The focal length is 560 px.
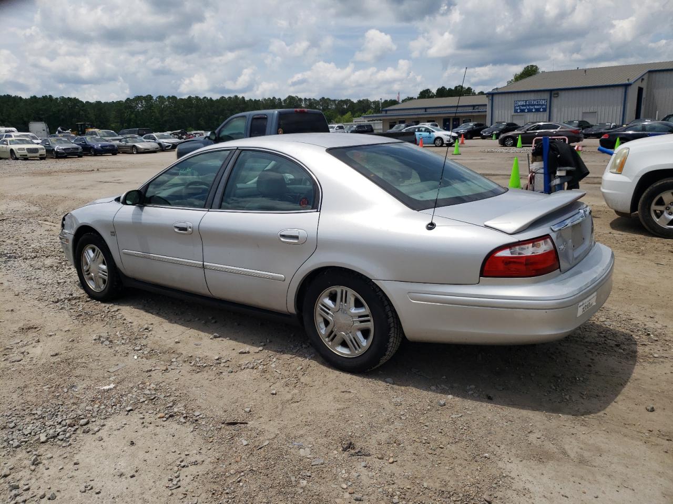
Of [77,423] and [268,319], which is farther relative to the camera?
[268,319]

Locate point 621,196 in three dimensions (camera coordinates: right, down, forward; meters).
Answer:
(3.85, -0.75, 7.60)

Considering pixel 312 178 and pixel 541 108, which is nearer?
pixel 312 178

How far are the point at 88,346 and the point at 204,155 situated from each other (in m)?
1.82

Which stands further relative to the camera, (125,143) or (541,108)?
(541,108)

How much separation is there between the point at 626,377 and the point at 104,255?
449 cm

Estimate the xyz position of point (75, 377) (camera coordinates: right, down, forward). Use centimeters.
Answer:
(-184, 89, 396)

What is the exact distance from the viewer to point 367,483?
8.91 ft

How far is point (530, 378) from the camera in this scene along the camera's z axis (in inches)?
146

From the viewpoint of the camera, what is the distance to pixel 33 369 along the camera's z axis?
4117 mm

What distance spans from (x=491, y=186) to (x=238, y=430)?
2559 mm

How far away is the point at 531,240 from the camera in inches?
126

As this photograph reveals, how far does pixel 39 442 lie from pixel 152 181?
8.31ft

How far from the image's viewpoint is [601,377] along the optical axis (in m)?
3.69

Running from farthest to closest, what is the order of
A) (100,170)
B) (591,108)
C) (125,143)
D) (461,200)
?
(591,108), (125,143), (100,170), (461,200)

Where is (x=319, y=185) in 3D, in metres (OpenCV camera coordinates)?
(-0.12, -0.46, 3.88)

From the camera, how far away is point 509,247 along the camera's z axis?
124 inches

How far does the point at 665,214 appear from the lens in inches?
287

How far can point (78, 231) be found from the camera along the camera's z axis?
18.1 ft

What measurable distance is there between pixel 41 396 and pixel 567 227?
11.7 feet

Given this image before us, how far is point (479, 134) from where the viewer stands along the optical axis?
47844 mm

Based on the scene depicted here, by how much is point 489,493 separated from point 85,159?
34813 mm

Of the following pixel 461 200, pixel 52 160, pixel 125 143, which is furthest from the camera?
pixel 125 143
